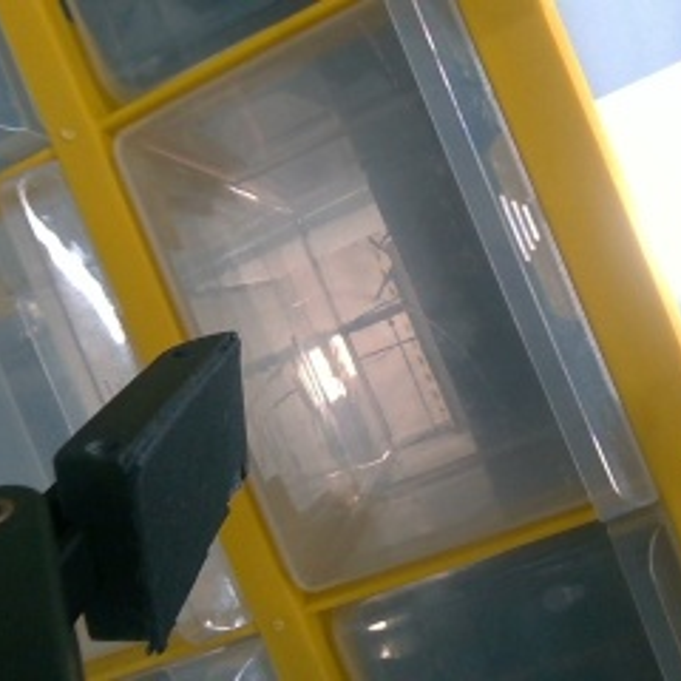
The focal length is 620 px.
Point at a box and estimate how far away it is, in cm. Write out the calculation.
Location: (333, 194)
Endpoints: (274, 51), (477, 538)
Size in the image = √((477 − 274)² + (538 − 51)²) = 528 px
Real size ≈ 11.8 cm
Depth = focal length × real size / size in the image = 620 × 11.8 / 528 = 13.9 cm
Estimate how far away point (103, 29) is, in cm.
14.3
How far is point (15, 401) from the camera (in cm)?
16.0
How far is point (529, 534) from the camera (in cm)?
13.3
